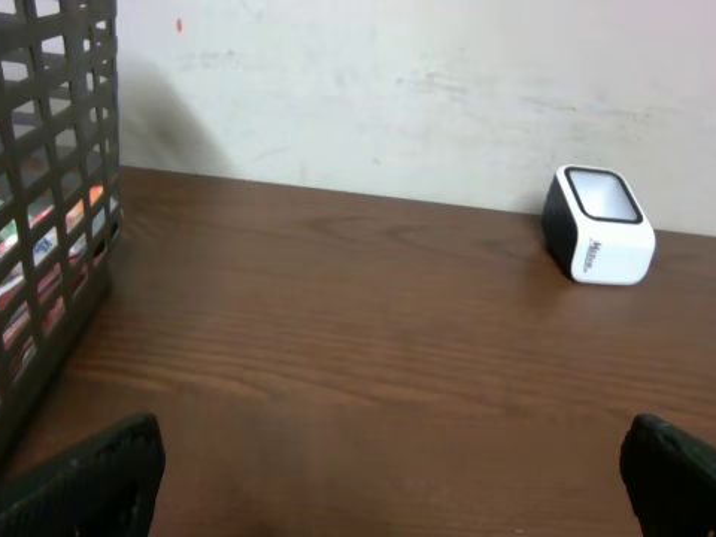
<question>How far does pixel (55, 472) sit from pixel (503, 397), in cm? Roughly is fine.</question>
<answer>approx. 31cm</answer>
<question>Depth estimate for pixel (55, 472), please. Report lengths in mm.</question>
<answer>approx. 74mm</answer>
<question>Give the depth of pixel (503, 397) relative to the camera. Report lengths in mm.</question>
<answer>approx. 341mm</answer>
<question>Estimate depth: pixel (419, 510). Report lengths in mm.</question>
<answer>approx. 263mm</answer>
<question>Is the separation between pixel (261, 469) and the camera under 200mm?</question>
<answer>no</answer>
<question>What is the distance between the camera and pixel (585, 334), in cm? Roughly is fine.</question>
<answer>approx. 42cm</answer>
